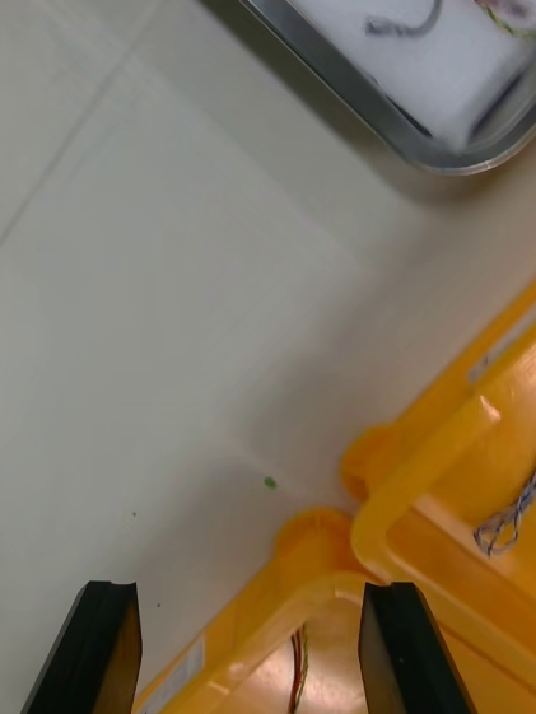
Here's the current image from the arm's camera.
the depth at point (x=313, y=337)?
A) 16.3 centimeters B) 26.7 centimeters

B)

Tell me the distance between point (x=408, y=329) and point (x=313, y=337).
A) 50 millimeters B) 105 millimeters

A)

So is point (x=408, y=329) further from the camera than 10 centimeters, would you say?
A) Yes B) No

A)

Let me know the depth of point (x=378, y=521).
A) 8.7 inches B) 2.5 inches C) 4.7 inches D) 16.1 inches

A)

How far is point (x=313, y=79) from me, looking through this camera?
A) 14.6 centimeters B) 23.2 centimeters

B)

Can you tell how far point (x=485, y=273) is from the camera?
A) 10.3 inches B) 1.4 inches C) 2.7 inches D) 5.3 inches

A)

